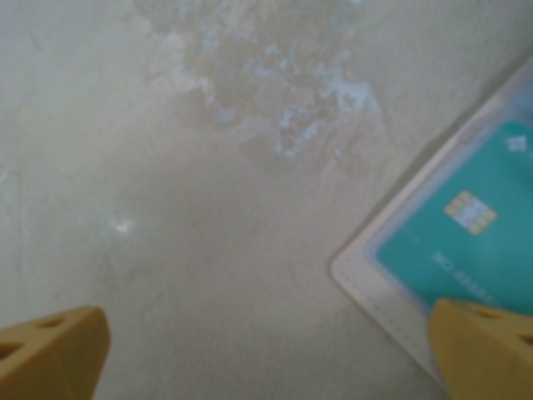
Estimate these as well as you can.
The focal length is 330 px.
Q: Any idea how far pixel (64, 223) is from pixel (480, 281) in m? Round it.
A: ~0.17 m
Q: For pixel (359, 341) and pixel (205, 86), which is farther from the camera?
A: pixel (205, 86)
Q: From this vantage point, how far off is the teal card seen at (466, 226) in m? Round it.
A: ~0.10 m
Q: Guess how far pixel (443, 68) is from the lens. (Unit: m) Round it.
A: ~0.11 m
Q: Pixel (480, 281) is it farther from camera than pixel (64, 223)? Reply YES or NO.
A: NO
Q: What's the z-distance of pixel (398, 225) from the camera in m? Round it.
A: ~0.10 m
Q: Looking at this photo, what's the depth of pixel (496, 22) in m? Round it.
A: ~0.11 m
